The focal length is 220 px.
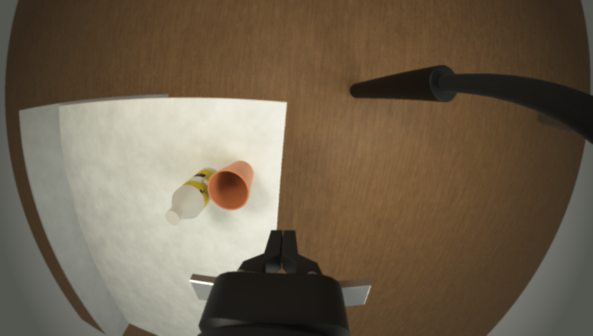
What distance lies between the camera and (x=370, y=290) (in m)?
1.717

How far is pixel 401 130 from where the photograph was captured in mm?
1293

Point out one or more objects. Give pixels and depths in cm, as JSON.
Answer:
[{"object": "bottle", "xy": [190, 197], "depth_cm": 37.3}, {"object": "cup", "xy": [231, 185], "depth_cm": 49.0}]

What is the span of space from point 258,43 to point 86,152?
3.448 ft

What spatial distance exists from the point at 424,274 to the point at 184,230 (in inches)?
80.90

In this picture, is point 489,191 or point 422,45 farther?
point 489,191

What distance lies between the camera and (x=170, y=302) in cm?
67.6

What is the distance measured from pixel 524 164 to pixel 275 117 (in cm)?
241.7

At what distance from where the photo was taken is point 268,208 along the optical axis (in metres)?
0.533

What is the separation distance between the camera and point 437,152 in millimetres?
1330

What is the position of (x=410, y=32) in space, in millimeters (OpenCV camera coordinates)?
(723, -855, 1097)

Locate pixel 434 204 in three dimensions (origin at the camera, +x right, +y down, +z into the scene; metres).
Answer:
(1.048, 0.279, 1.451)

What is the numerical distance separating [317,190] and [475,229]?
1582mm

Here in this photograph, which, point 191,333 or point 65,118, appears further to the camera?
point 191,333

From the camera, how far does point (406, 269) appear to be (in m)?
1.646

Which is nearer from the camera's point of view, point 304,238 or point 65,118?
point 65,118

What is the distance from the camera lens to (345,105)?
1.257 metres

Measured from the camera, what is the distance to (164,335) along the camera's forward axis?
788 mm
